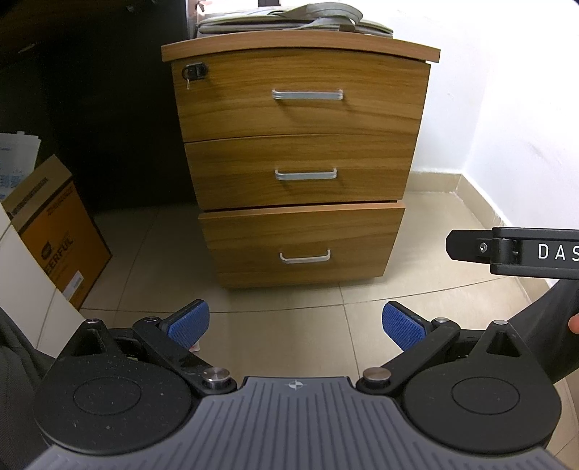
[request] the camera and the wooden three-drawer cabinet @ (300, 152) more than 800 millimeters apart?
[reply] No
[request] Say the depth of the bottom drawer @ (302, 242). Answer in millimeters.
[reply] 544 millimeters
